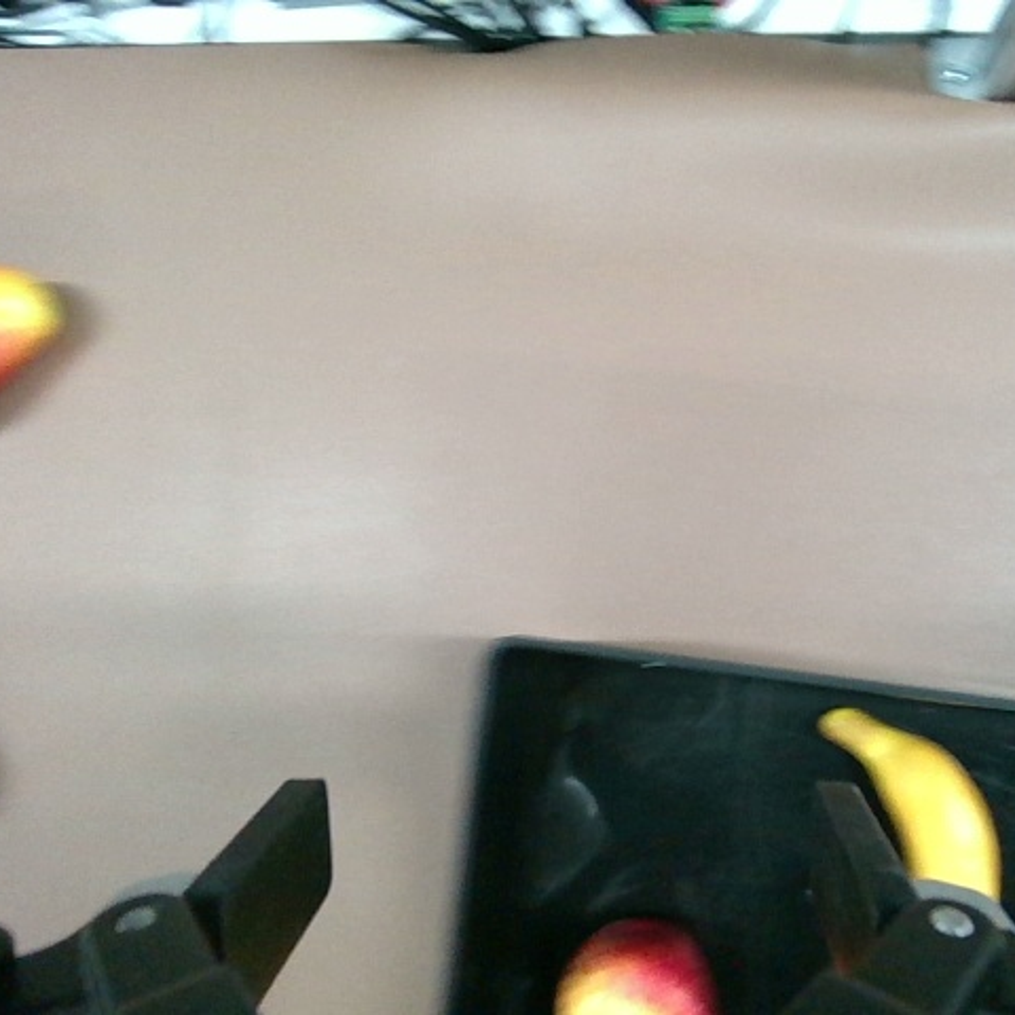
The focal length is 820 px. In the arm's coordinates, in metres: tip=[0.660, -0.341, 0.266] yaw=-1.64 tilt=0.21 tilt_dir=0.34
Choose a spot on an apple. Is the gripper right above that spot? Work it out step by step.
Apple: at (641, 967)
Going straight down, the gripper lands at: (647, 688)
Gap right in the image ≈ -0.003 m
Gap up in the image ≈ -0.119 m
Image right, in the arm's axes = (cos(yaw), sin(yaw)) = (cos(-1.64), sin(-1.64)) = (-0.069, -0.998)
Image up, in the arm's axes = (-sin(yaw), cos(yaw)) = (0.998, -0.069)
Move = gap right · image right + gap up · image up = -0.003 · (-0.069, -0.998) + (-0.119) · (0.998, -0.069) = (-0.119, 0.011) m
Goal = tip + move = (0.660, -0.341) + (-0.119, 0.011) = (0.541, -0.330) m
Distance to move = √((-0.119)² + 0.011²) = 0.120 m
Lined up (within 0.02 m)? 0.120 ≥ 0.02, so no
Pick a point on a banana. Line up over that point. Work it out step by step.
Banana: at (937, 808)
Going straight down, the gripper lands at: (647, 688)
Gap right in the image ≈ 0.134 m
Gap up in the image ≈ -0.052 m
Image right, in the arm's axes = (cos(yaw), sin(yaw)) = (cos(-1.64), sin(-1.64)) = (-0.069, -0.998)
Image up, in the arm's axes = (-sin(yaw), cos(yaw)) = (0.998, -0.069)
Move = gap right · image right + gap up · image up = 0.134 · (-0.069, -0.998) + (-0.052) · (0.998, -0.069) = (-0.061, -0.130) m
Goal = tip + move = (0.660, -0.341) + (-0.061, -0.130) = (0.599, -0.471) m
Distance to move = √((-0.061)² + (-0.130)²) = 0.144 m
Lined up already (within 0.02 m)? 0.144 ≥ 0.02, so no
